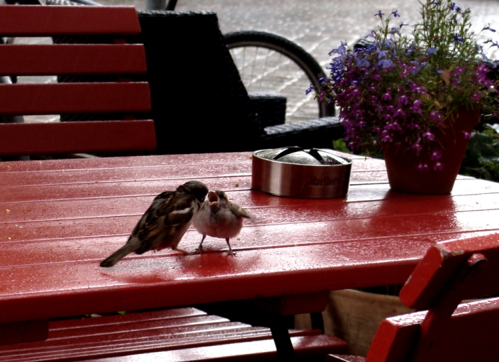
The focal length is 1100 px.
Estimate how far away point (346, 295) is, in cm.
181.7
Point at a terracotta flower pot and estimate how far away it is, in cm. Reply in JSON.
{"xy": [448, 159], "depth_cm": 156.1}
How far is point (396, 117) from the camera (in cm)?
150.9
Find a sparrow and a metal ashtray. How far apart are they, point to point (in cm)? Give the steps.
Sparrow: pixel (163, 222), depth ≈ 124.8 cm
Metal ashtray: pixel (301, 172), depth ≈ 149.1 cm
Gap across the image ≈ 17.8 cm
Depth gap = 149.1 - 124.8 = 24.3 cm
Total distance = √(gap across the image² + depth gap²) = √(17.8² + 24.3²) = 30.1 cm
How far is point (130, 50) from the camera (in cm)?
220.4
